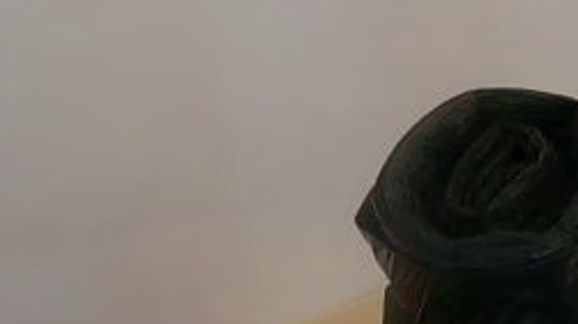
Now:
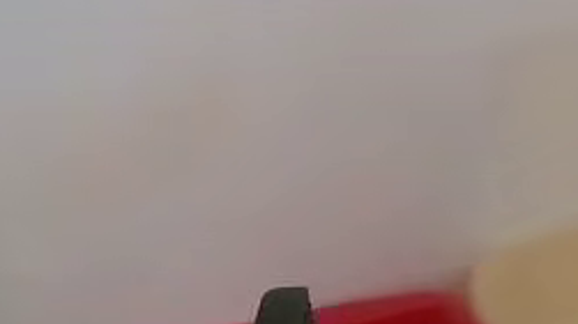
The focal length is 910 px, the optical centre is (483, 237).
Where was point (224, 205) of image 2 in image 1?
out of view
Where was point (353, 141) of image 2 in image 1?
[62, 262]
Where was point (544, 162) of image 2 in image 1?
[309, 242]
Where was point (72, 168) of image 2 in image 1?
out of view
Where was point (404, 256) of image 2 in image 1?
out of view
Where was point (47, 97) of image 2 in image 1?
out of view
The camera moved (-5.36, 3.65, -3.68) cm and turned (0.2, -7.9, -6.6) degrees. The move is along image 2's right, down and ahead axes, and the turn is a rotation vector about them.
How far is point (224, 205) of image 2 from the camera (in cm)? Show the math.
In image 1: out of view, so can't triangulate
Depth by eye ≈ 37.0 cm
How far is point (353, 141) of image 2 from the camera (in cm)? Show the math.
In image 1: (62, 262)
Lens distortion: small
Corrected for the turn = (62, 262) rotated by (-0.2, 7.9, 6.6) degrees = (206, 225)
Shift in x = 206 - 353 = -147 px
Pixels from centre = 206 - 483 = -277 px
Depth = (focal length × move right - pixels from centre × move ahead) / shift = (910 × (-5.36) - (-277) × (-3.68)) / (-147) = (-4877.6 - 1019.36) / (-147) = -5896.96 / (-147) = 40.1 cm
